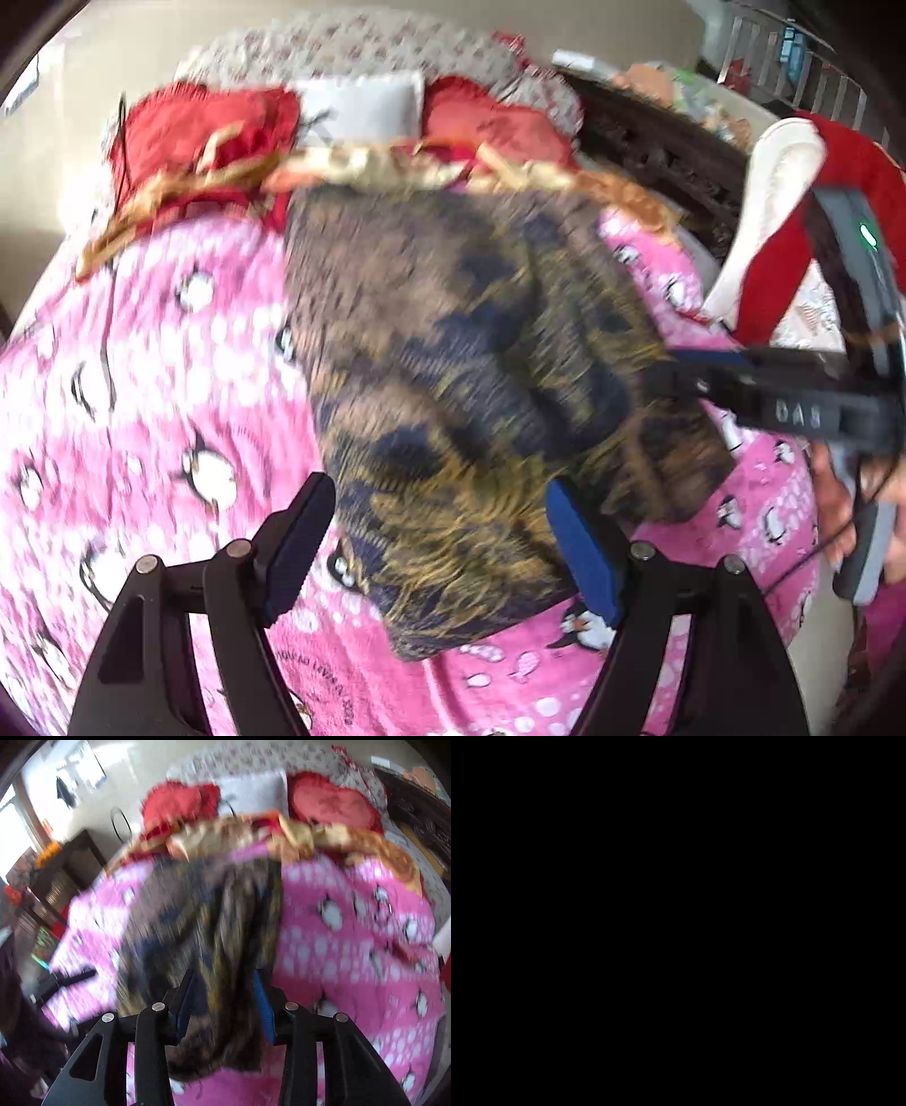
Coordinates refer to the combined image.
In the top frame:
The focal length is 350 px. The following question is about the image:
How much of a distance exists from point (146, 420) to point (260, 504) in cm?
10.4

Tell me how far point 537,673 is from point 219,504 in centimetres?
20.6

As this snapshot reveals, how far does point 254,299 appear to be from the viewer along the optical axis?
0.674ft

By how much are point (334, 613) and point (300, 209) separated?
9.47 inches

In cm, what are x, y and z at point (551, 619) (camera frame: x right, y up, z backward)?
(6.3, -13.0, -15.4)

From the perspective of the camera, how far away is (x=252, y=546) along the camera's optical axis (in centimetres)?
6.8

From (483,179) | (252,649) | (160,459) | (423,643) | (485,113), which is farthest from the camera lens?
(485,113)

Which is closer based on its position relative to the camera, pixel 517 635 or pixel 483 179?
pixel 517 635

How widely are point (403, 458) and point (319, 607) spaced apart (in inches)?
3.84

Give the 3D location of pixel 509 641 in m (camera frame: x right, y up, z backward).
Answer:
(0.038, -0.136, -0.145)

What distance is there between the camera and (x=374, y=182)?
274 millimetres

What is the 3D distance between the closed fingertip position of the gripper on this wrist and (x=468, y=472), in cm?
1.7

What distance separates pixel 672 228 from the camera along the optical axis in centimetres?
43.1

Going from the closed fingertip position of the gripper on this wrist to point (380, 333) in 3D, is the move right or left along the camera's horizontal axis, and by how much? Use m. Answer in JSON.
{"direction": "left", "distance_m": 0.026}

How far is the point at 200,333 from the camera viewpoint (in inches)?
7.40

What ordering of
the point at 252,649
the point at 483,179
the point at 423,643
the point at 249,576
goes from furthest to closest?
the point at 483,179 → the point at 423,643 → the point at 249,576 → the point at 252,649

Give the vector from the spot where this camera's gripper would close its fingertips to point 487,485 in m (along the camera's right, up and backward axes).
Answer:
(0.021, -0.006, -0.011)

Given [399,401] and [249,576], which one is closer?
[249,576]

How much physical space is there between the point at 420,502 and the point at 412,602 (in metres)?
0.043

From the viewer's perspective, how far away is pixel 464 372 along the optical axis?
15.4 centimetres

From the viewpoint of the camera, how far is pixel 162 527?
15.0cm

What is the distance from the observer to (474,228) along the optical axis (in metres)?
0.200

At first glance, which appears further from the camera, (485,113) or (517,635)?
(485,113)

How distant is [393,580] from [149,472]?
6.92 inches

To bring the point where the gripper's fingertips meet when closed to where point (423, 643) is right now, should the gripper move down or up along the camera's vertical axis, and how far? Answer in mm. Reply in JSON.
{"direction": "down", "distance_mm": 73}

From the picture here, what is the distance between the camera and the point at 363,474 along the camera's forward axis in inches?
5.54

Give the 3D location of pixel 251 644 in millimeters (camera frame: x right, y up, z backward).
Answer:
(-33, -45, -41)
